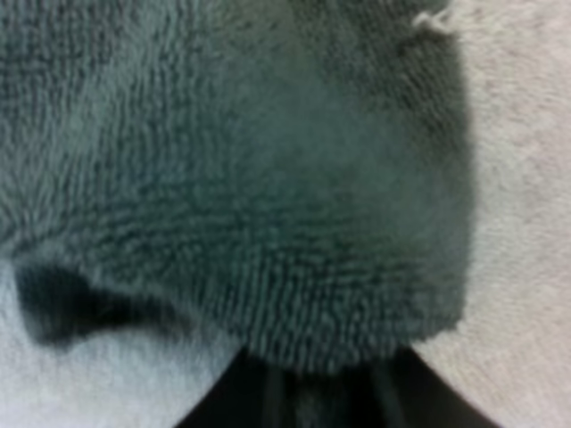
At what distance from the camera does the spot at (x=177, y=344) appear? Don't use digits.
fourteen centimetres
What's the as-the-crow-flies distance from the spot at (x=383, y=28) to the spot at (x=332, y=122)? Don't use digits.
three centimetres
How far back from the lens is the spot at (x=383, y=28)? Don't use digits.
thirteen centimetres
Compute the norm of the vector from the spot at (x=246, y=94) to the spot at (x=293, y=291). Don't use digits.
four centimetres
